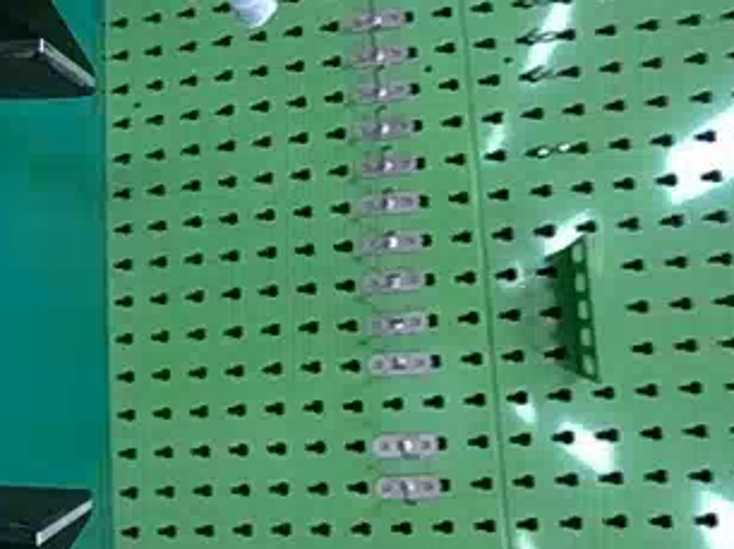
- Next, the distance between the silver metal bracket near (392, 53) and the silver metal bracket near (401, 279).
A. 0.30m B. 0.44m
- A
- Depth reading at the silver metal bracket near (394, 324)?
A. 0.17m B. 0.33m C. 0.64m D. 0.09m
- C
